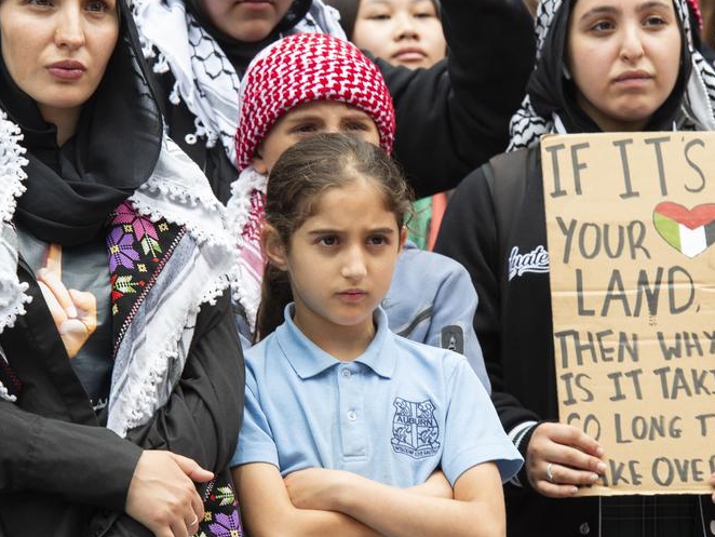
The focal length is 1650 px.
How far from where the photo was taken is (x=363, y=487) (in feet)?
11.1

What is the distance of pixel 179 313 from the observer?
11.2 feet

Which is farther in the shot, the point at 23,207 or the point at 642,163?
the point at 642,163

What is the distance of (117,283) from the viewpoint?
3393mm

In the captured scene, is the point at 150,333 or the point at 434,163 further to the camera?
the point at 434,163

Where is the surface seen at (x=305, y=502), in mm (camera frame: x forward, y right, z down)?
(3432, -109, 487)

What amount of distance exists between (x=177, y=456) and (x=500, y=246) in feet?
4.23

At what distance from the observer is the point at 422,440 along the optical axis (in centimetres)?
355

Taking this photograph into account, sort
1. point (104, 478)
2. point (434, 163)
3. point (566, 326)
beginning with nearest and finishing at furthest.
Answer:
point (104, 478) < point (566, 326) < point (434, 163)

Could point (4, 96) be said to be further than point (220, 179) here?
No

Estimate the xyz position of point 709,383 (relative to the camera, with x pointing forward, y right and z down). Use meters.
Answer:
(3.90, 0.83, 0.27)

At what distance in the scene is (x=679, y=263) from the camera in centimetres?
396

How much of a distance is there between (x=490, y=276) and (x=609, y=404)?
517 mm

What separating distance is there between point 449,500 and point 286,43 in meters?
1.42

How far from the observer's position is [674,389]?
3.89 m

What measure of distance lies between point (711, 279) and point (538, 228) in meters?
0.47

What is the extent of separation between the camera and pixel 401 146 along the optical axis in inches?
187

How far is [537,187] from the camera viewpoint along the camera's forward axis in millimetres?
4267

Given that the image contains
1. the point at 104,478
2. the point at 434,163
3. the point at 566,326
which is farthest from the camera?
the point at 434,163

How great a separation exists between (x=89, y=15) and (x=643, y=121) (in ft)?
5.27

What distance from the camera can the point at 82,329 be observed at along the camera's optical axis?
132 inches

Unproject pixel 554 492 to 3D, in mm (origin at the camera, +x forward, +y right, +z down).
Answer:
(3817, 455, 516)

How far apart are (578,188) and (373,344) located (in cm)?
73
